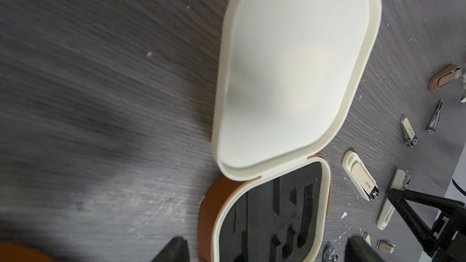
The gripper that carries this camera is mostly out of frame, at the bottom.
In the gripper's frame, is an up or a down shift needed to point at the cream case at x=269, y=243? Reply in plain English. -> In the gripper's frame, pointing straight at the cream case at x=269, y=243 requires the gripper to move down.
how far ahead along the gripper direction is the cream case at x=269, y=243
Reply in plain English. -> Along the tool axis, the cream case at x=269, y=243 sits beyond the tool tip by 5.0cm.
